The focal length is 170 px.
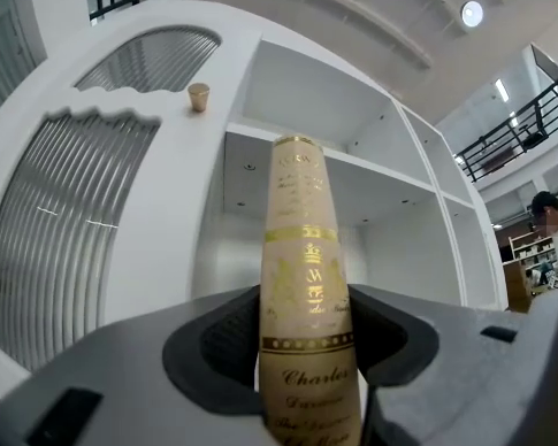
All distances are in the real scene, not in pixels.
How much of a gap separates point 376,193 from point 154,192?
1.039 ft

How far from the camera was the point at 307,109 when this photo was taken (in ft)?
1.413

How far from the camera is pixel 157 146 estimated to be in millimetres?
122

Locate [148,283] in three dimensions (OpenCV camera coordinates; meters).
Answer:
(-0.083, 0.040, 0.097)

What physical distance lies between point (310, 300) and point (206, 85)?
18.7 centimetres

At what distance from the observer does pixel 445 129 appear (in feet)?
8.893

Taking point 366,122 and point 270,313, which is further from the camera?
point 366,122

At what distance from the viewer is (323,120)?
0.462 metres

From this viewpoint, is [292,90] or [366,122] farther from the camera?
[366,122]

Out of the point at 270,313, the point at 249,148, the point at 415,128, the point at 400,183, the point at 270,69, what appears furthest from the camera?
the point at 415,128

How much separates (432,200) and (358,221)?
0.612 ft

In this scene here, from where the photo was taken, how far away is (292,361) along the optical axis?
77mm

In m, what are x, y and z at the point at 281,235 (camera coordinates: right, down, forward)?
(0.001, 0.007, 0.104)

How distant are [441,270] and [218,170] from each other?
40.1cm

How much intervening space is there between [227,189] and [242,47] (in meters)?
0.242

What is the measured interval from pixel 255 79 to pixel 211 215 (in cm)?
38.5

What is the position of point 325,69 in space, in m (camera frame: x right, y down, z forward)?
(0.103, -0.368, 0.314)

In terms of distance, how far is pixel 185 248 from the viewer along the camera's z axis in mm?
111

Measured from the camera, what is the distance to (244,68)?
0.185m

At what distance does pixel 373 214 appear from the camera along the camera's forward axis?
0.375 metres

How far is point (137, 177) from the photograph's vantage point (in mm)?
111

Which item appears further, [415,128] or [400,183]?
[415,128]

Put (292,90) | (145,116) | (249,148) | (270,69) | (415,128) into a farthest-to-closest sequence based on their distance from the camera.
(415,128) > (292,90) > (270,69) > (249,148) > (145,116)
